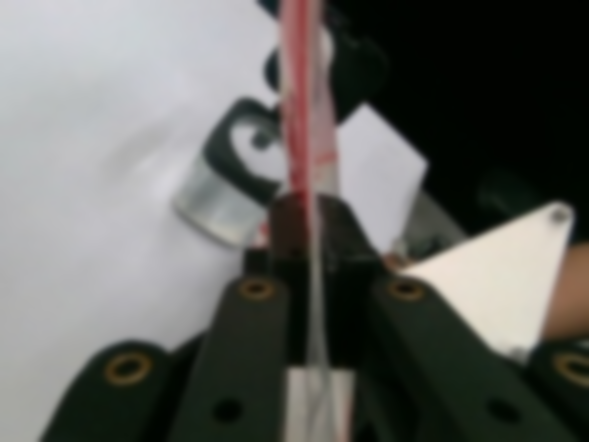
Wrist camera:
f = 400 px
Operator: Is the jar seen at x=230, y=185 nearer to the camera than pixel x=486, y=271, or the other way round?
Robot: The nearer one is pixel x=486, y=271.
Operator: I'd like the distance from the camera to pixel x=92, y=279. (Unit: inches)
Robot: Approximately 10.0 inches.
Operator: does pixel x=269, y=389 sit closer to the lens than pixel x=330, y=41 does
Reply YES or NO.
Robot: YES.
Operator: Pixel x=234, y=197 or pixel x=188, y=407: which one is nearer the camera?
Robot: Pixel x=188, y=407 is the nearer one.
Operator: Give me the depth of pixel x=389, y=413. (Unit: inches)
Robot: Roughly 2.7 inches.
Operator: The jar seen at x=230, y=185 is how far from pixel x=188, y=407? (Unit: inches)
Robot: Roughly 9.2 inches in a straight line.
